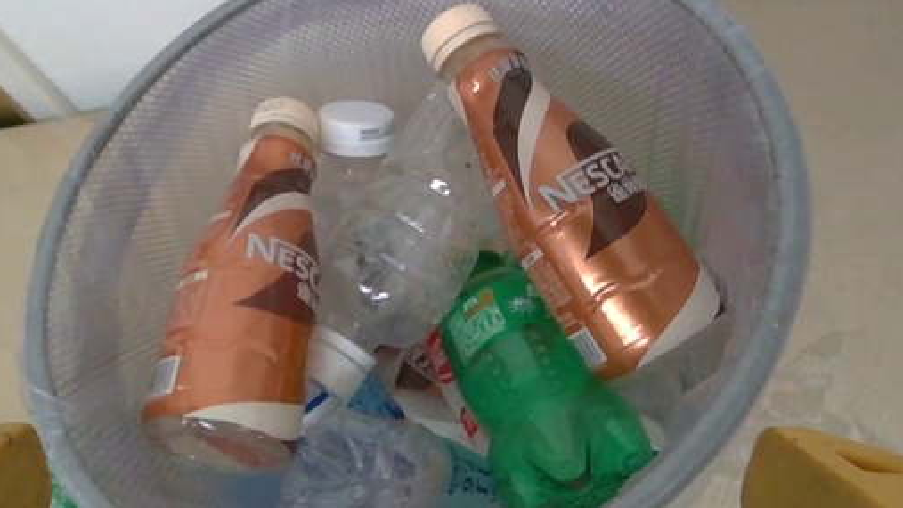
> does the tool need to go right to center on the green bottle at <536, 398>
yes
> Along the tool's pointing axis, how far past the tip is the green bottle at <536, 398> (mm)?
141 millimetres
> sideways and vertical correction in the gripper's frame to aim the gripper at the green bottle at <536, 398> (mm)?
55 millimetres right, 116 millimetres down
